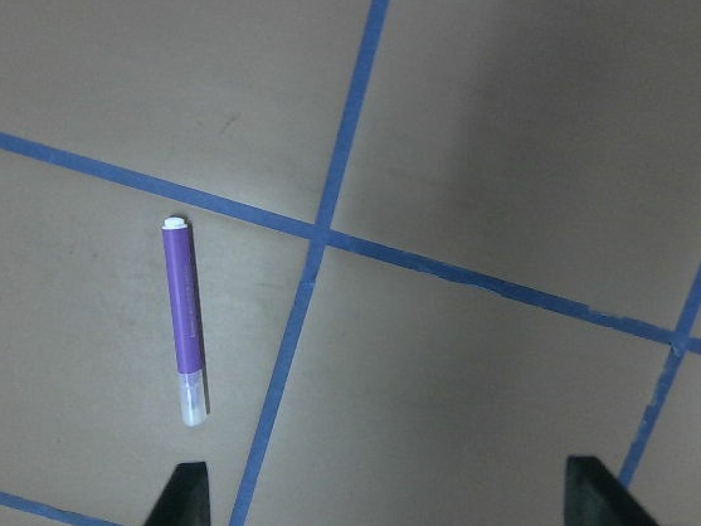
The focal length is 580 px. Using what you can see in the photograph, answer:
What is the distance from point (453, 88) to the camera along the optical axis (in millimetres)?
351

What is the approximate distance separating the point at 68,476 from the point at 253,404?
138 millimetres

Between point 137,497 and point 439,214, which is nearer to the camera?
point 439,214

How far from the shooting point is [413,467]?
15.51 inches

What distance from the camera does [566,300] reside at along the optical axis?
0.374m

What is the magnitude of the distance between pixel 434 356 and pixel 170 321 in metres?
0.173

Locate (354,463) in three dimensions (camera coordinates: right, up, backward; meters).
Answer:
(0.002, -0.135, -0.393)

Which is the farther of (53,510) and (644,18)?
(53,510)

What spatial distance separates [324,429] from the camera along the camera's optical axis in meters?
0.389

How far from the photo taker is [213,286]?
371mm

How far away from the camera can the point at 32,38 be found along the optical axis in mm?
344

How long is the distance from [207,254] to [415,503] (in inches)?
8.63

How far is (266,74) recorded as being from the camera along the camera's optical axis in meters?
0.349

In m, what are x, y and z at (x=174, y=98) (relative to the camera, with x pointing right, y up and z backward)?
(-0.107, 0.099, -0.351)

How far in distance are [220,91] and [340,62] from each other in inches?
2.91

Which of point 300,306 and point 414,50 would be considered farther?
point 300,306

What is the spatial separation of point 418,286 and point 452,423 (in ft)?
0.316

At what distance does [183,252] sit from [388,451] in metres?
0.188

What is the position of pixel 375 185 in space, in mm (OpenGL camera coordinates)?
(15, 48, -361)

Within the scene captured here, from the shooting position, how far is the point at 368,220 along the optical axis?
36.5cm

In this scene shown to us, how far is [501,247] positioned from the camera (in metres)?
0.368
